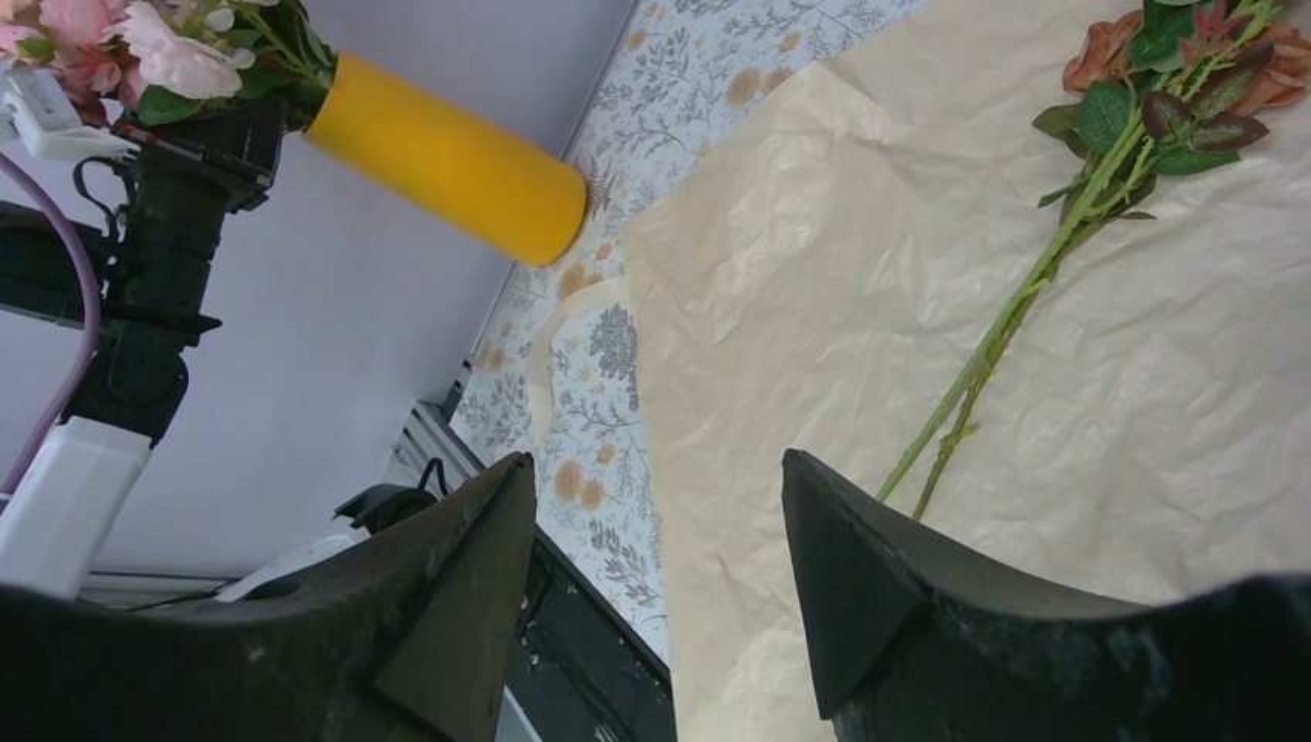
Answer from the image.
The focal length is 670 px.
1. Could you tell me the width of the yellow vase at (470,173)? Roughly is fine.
Around 10 cm across.
